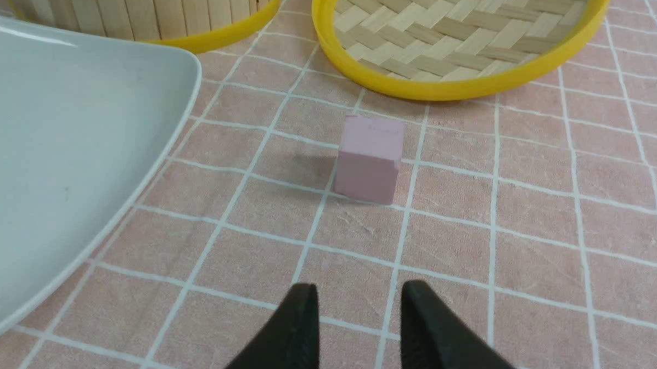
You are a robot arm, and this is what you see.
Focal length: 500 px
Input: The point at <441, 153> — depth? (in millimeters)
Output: About 316 mm.
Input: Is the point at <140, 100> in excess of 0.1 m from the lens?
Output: Yes.
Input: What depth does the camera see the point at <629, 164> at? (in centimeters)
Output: About 31.8 cm.
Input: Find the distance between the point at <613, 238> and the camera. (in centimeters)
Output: About 27.3 cm.
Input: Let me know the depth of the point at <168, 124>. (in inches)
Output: About 12.1 in.
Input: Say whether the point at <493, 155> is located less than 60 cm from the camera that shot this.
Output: Yes.
